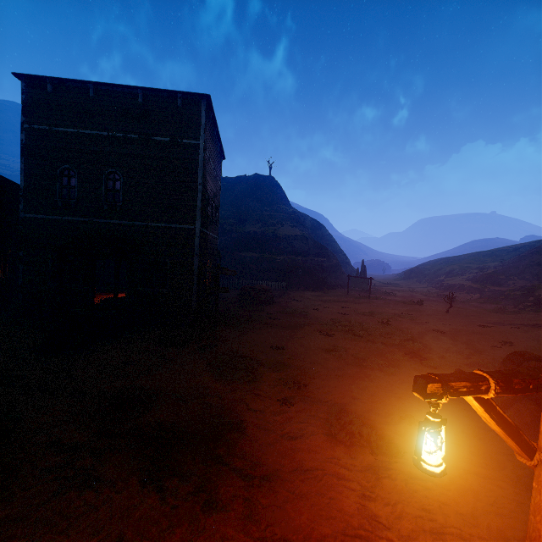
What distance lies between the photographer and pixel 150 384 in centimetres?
778

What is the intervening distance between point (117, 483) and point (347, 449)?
433 cm

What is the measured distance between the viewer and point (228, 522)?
3.97 m

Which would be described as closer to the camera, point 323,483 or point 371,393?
point 323,483

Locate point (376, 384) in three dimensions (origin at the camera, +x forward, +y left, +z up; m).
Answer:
(8.82, -3.43, -3.68)

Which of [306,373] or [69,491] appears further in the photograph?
[306,373]

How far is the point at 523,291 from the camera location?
28.5 meters

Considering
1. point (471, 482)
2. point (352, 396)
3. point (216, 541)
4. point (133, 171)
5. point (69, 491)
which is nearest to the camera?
point (216, 541)

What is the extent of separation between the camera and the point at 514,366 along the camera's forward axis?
26.4 feet

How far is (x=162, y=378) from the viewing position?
8125mm

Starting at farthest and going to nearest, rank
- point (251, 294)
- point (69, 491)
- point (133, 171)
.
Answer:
point (251, 294) → point (133, 171) → point (69, 491)

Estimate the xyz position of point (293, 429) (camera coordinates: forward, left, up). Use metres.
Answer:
(6.22, -0.52, -3.65)

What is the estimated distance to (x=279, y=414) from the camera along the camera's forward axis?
680cm

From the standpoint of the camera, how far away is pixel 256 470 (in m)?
4.98

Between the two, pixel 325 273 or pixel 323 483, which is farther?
pixel 325 273

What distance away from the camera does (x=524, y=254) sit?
36.8 m

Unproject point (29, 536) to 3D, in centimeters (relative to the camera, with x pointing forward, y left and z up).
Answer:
(361, 322, -354)

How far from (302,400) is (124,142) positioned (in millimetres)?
13302

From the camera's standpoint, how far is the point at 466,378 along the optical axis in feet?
6.97

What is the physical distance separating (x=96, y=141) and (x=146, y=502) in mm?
14083

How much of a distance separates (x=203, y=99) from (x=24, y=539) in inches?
582

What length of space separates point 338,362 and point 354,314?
9.74m

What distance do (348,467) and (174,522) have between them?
10.4 feet
